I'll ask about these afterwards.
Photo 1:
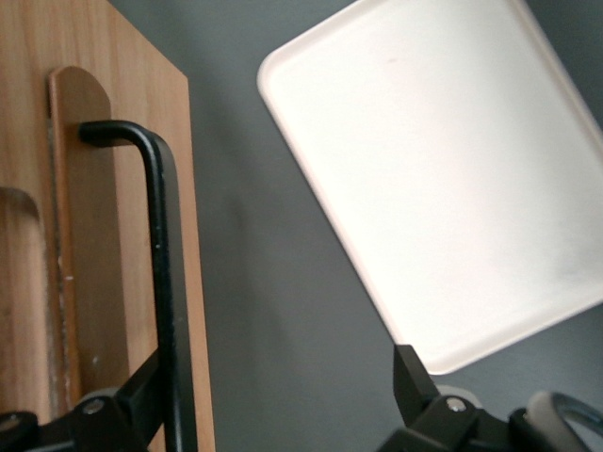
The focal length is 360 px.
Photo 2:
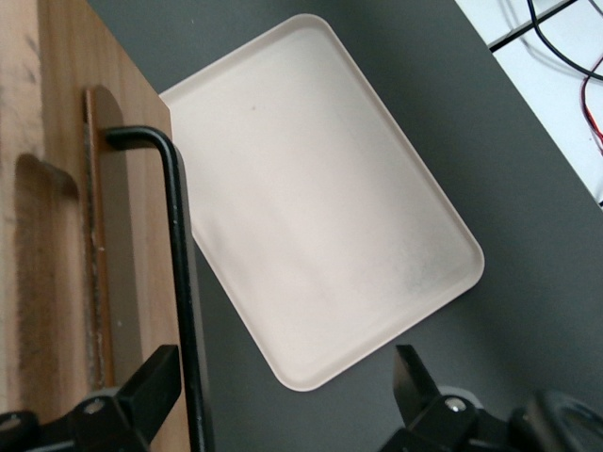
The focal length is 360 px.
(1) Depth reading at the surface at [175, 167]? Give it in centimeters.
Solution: ~15.7 centimetres
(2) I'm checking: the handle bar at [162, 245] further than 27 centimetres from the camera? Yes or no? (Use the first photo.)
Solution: no
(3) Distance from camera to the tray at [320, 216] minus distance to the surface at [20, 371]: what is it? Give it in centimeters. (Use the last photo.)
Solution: ~30.8 centimetres
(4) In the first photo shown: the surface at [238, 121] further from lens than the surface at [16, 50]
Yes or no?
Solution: yes
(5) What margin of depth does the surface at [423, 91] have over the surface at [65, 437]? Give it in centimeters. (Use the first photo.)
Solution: ~27.4 centimetres
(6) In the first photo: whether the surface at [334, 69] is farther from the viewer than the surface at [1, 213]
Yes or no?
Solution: yes
